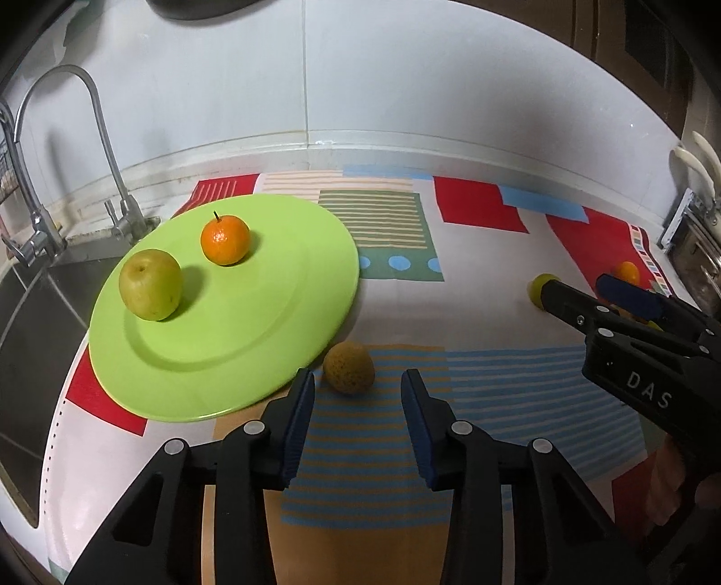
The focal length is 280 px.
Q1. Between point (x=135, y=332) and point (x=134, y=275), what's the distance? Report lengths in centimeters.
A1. ~4.8 centimeters

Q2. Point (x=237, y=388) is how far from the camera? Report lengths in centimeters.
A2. ~12.6 centimeters

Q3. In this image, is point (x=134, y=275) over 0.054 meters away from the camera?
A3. Yes

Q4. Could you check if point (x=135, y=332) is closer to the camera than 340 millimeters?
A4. Yes

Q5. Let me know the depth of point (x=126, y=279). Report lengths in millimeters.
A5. ~131 millimeters

